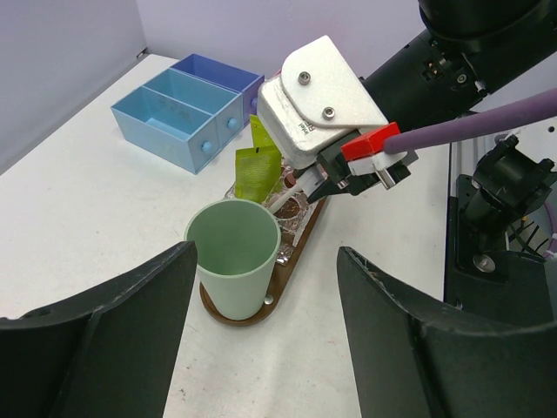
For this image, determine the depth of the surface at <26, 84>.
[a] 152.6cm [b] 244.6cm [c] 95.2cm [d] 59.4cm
d
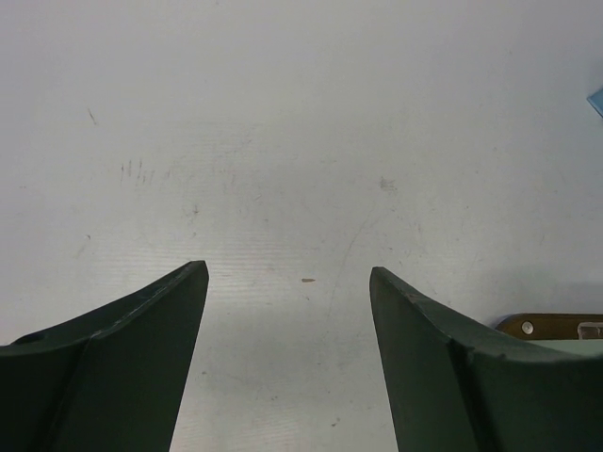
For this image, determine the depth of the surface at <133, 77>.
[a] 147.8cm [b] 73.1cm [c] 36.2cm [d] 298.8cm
c
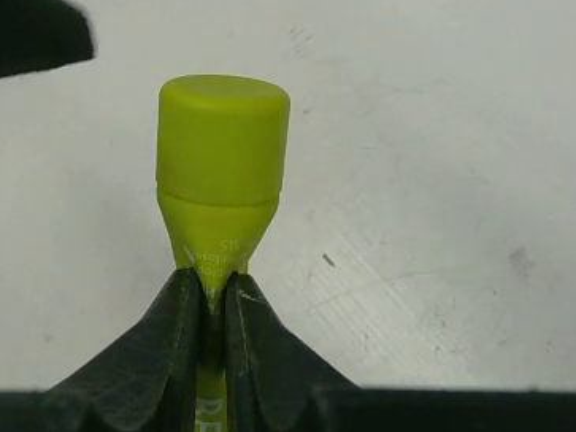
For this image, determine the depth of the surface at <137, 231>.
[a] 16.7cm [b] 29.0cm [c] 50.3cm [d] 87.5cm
c
